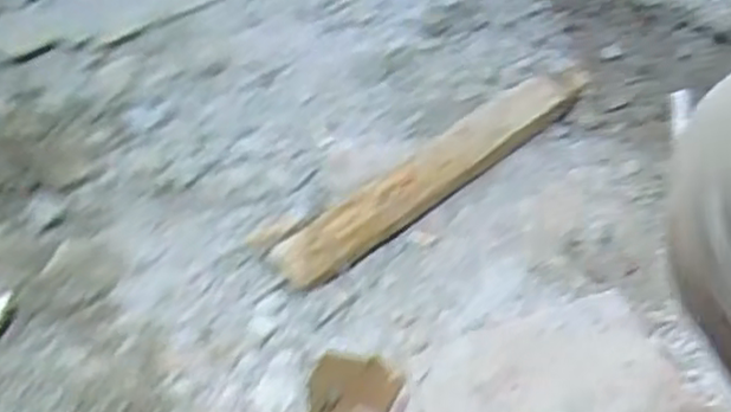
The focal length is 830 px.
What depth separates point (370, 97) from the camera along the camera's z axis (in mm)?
1187

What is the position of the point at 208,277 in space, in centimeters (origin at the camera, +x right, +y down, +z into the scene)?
(-16.8, 8.0, 92.9)

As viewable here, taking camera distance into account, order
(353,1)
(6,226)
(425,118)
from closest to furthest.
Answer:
(6,226) → (425,118) → (353,1)

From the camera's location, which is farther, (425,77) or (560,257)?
(425,77)

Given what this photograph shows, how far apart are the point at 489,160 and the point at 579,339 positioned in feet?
0.914

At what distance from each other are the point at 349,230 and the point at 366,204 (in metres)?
0.036

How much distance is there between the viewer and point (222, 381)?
2.683 feet

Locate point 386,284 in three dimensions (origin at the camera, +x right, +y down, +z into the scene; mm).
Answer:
(24, 88, 917)

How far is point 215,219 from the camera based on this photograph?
100.3 centimetres

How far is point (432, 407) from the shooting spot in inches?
30.32

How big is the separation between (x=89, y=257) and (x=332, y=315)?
0.908 ft

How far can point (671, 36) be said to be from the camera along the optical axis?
122.2 centimetres

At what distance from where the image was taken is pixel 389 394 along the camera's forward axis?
0.780 meters

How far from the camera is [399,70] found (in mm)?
1232

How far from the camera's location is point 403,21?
133.4cm

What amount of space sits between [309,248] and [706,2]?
68.6 centimetres

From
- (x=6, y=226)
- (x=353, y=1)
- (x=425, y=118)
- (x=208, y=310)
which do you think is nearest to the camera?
(x=208, y=310)

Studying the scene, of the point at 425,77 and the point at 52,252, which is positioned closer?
the point at 52,252

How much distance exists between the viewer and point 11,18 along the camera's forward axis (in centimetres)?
147.5

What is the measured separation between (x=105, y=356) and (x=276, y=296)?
0.177 m

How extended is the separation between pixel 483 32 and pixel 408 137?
0.289 m

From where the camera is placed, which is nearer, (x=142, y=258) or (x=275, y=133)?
(x=142, y=258)

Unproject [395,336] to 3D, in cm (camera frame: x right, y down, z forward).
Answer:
(3.2, 13.5, 84.9)
